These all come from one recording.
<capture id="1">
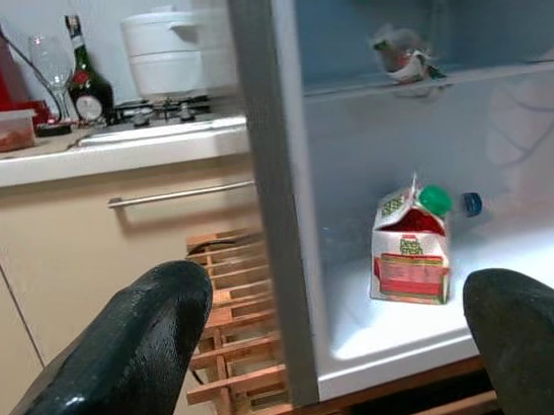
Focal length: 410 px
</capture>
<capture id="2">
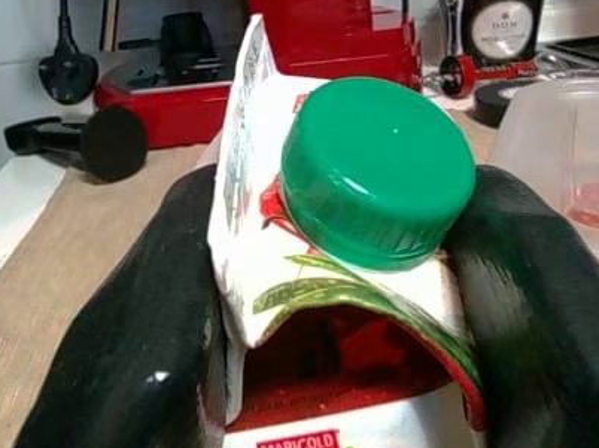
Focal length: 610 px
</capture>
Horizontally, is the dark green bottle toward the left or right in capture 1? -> left
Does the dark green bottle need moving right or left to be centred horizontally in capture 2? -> left
